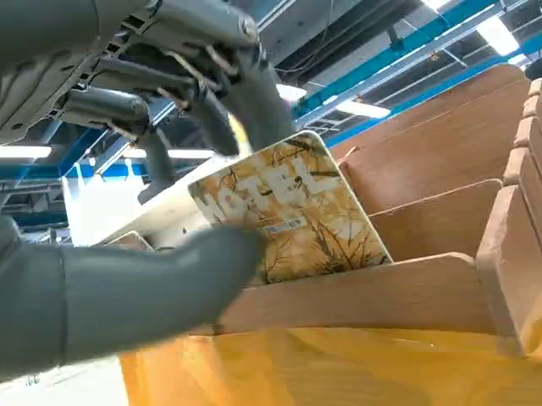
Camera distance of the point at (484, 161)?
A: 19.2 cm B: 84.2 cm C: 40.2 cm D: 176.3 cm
A
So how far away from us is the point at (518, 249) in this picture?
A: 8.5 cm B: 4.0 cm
A
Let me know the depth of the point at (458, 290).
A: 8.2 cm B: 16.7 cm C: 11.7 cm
A
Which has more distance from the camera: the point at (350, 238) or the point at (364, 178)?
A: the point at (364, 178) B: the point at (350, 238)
A
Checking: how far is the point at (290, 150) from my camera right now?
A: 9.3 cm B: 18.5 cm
A
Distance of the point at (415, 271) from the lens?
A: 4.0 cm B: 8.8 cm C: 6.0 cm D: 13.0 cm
B
